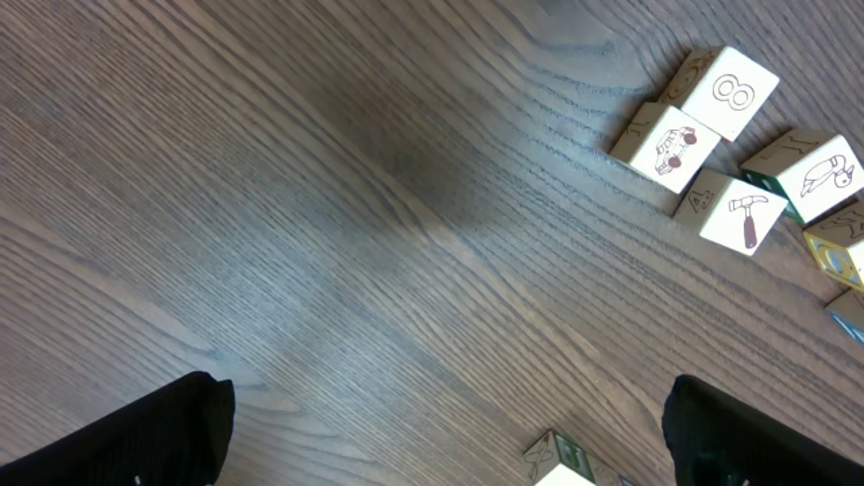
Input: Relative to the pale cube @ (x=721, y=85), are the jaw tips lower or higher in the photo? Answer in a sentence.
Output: The jaw tips are lower in the photo.
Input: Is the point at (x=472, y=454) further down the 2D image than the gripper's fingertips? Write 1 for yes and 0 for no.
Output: 1.
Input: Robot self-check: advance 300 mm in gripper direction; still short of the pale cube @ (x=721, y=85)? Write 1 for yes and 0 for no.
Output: 0
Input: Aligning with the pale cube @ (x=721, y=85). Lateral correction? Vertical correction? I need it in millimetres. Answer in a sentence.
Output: To aim the arm at the pale cube @ (x=721, y=85), jog it 125 mm to the right and 51 mm up.
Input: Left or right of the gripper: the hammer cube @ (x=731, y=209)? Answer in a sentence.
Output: For alignment with the hammer cube @ (x=731, y=209), the direction of travel is right.
